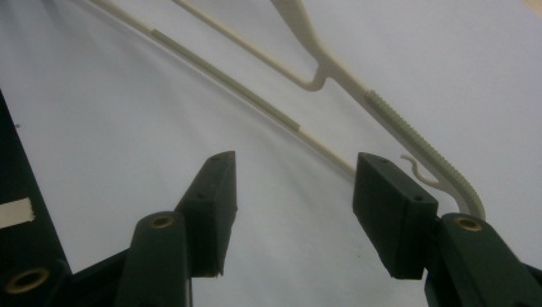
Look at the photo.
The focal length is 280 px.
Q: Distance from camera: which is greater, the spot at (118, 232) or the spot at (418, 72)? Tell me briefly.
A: the spot at (418, 72)
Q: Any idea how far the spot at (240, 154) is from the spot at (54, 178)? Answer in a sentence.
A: They're about 5.3 inches apart.
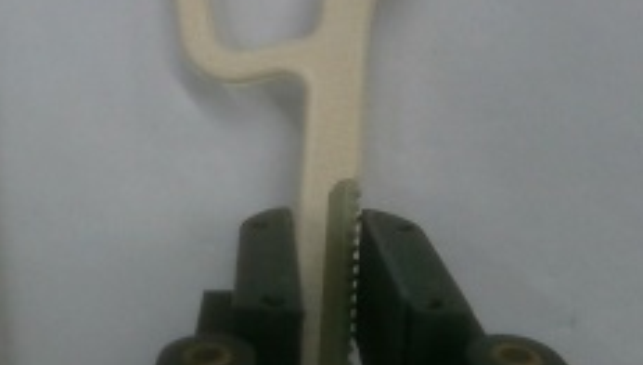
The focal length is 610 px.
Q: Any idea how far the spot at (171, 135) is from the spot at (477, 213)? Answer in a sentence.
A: They're about 2.6 inches apart.
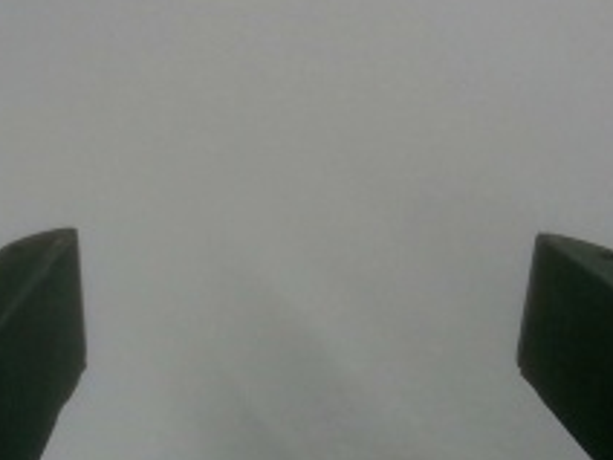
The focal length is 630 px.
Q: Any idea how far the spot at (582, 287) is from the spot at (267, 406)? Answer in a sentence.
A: They're about 4.4 inches apart.
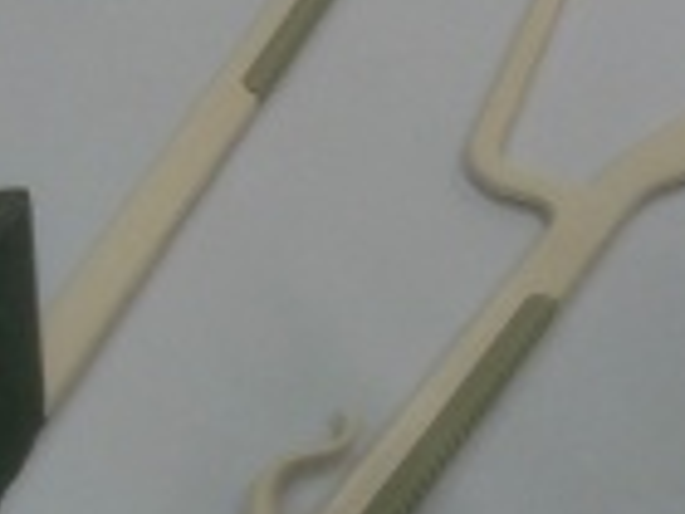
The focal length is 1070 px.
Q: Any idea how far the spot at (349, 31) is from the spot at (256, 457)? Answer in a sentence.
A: They're about 4.3 inches apart.
